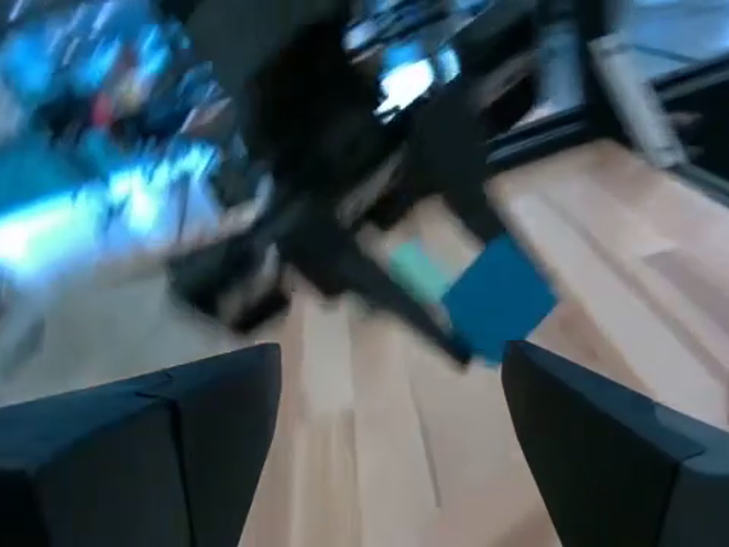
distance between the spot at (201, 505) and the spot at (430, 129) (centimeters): 15.6
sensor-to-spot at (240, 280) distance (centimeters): 19.4
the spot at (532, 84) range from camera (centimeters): 21.8
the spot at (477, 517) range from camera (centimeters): 26.5
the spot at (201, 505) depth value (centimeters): 6.4
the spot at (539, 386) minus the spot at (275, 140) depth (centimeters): -10.9
